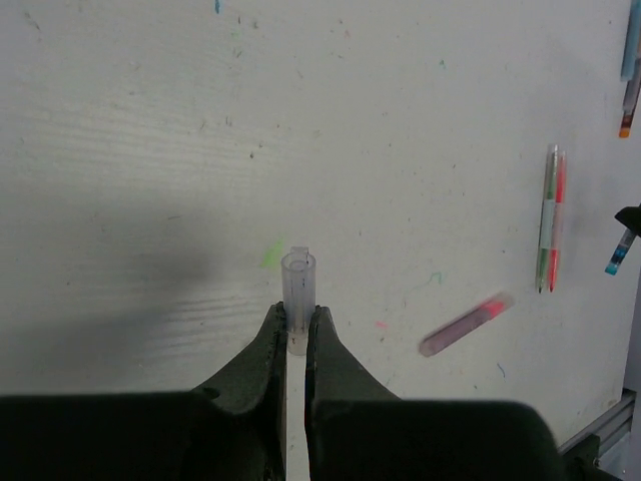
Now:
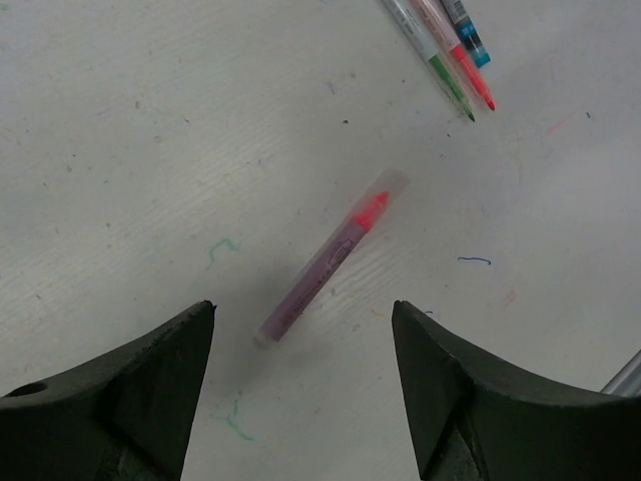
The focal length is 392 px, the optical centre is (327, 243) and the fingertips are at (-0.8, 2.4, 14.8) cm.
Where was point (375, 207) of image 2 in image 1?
[497, 307]
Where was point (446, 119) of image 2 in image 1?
[532, 282]
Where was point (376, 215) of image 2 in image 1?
[497, 312]
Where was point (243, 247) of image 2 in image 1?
[443, 284]
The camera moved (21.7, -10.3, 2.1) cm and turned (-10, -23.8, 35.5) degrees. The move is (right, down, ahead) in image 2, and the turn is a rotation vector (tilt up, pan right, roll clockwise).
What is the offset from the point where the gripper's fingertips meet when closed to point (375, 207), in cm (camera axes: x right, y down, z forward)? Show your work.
Same point in image 1: (497, 307)
Lens distortion: small
Corrected for the turn = (497, 307) rotated by (10, 23.8, -35.5) degrees = (728, 38)
Parallax in x = 728 − 375 = 353 px
Pixels from centre = 728 − 327 = 401 px
Depth = (focal length × move right − pixels from centre × move ahead) ÷ parallax = (392 × 21.7 − 401 × 2.1) ÷ 353 = (8506.4 − 842.1) ÷ 353 = 7664.3 ÷ 353 = 21.7 cm
Right of the camera = (x − centre x) × depth ÷ focal length = (375 − 327) × 21.7 ÷ 392 = 2.7 cm
Down from the camera = (y − centre y) × depth ÷ focal length = (207 − 243) × 21.7 ÷ 392 = -2.0 cm
From the fingertips = (right, down, depth) − fingertips = (2.7, -2.0, 21.7) − (-0.8, 2.4, 14.8) = (3.5, -4.4, 6.9) cm
Would closing now pinch that exact spot? no
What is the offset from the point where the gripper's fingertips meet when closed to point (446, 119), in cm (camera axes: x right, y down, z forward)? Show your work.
Same point in image 1: (532, 282)
Lens distortion: small
Corrected for the turn = (532, 282) rotated by (10, 23.8, -35.5) degrees = (768, -30)
Parallax in x = 768 − 446 = 322 px
Pixels from centre = 768 − 327 = 441 px
Depth = (focal length × move right − pixels from centre × move ahead) ÷ parallax = (392 × 21.7 − 441 × 2.1) ÷ 322 = (8506.4 − 926.1) ÷ 322 = 7580.3 ÷ 322 = 23.5 cm
Right of the camera = (x − centre x) × depth ÷ focal length = (446 − 327) × 23.5 ÷ 392 = 7.1 cm
Down from the camera = (y − centre y) × depth ÷ focal length = (119 − 243) × 23.5 ÷ 392 = -7.4 cm
From the fingertips = (right, down, depth) − fingertips = (7.1, -7.4, 23.5) − (-0.8, 2.4, 14.8) = (7.9, -9.8, 8.7) cm
Would closing now pinch that exact spot? no
